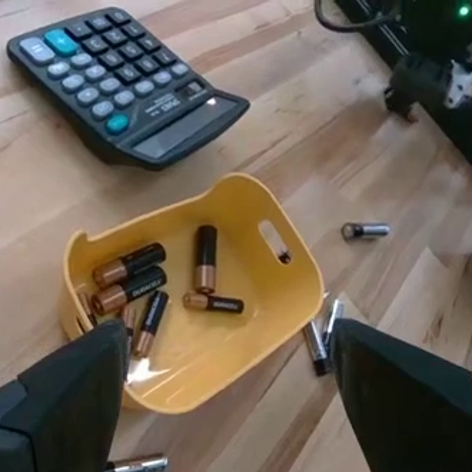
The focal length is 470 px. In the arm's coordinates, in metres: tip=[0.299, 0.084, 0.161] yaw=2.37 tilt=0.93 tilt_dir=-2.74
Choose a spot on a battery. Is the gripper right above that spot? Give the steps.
Battery: pixel (376, 229)
Spot straight below the gripper: (65, 433)
Error right in the image ≈ 0.264 m
Error up in the image ≈ 0.194 m
Image right, in the arm's axes = (cos(yaw), sin(yaw)) = (cos(2.37), sin(2.37)) = (-0.717, 0.697)
Image up, in the arm's axes = (-sin(yaw), cos(yaw)) = (-0.697, -0.717)
Move = error right × image right + error up × image up = 0.264 × (-0.717, 0.697) + 0.194 × (-0.697, -0.717) = (-0.325, 0.045) m
Target = tip + move = (0.299, 0.084) + (-0.325, 0.045) = (-0.026, 0.129) m
Length of the move = √((-0.325)² + 0.045²) = 0.328 m
Lined up (within 0.02 m)? 0.328 ≥ 0.02, so no
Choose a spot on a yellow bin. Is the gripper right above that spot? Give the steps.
Yellow bin: pixel (210, 345)
Spot straight below the gripper: (65, 433)
Error right in the image ≈ 0.089 m
Error up in the image ≈ 0.060 m
Image right, in the arm's axes = (cos(yaw), sin(yaw)) = (cos(2.37), sin(2.37)) = (-0.717, 0.697)
Image up, in the arm's axes = (-sin(yaw), cos(yaw)) = (-0.697, -0.717)
Move = error right × image right + error up × image up = 0.089 × (-0.717, 0.697) + 0.060 × (-0.697, -0.717) = (-0.106, 0.019) m
Target = tip + move = (0.299, 0.084) + (-0.106, 0.019) = (0.193, 0.103) m
Length of the move = √((-0.106)² + 0.019²) = 0.108 m
Lined up (within 0.02 m)? 0.108 ≥ 0.02, so no
